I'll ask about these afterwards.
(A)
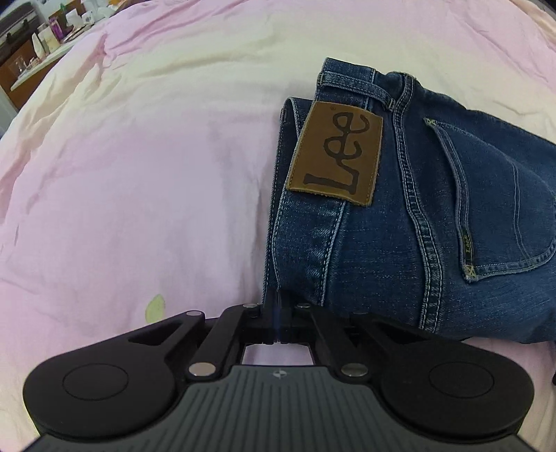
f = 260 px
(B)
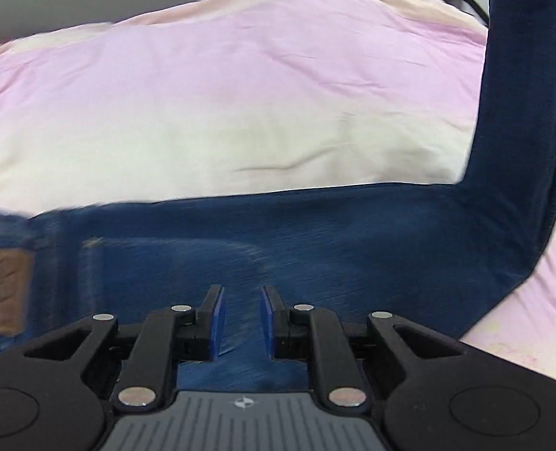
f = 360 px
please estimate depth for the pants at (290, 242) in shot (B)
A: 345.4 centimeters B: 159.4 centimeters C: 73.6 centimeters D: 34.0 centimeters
D
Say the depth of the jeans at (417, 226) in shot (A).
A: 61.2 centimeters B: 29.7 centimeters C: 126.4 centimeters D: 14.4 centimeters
D
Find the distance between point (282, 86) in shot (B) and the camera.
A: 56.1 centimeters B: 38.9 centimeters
A
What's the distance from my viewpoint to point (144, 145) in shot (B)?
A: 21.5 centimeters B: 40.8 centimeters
B
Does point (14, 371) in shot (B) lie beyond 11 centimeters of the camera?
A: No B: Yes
A
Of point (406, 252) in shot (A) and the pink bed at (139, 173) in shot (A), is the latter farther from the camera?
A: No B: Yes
B
